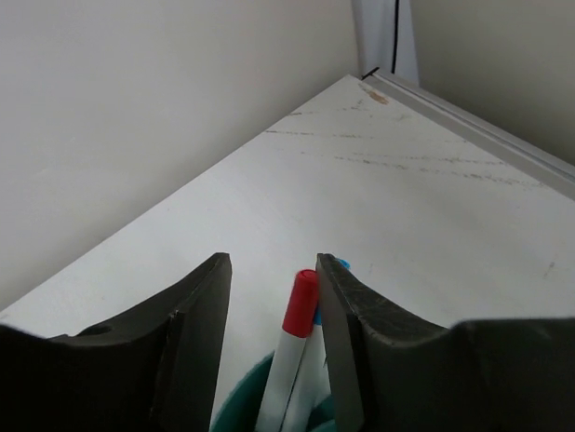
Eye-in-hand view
- the spot at (215,156) z distance from camera: 16 inches
- estimated depth of the spot at (364,291): 4 inches
- depth at the spot at (446,125): 15 inches
